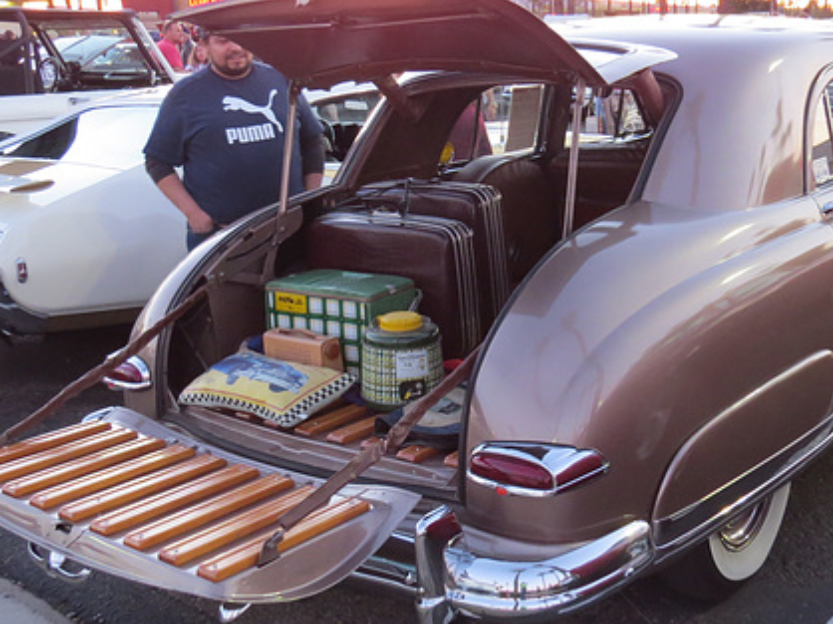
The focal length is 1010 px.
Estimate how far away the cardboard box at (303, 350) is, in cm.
333.6
